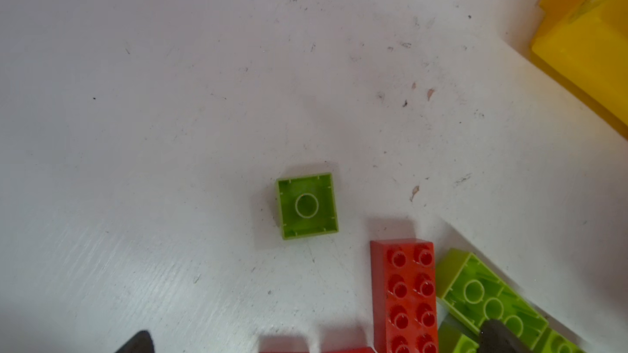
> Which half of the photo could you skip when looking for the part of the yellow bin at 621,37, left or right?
left
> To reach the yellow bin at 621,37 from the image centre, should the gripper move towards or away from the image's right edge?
towards
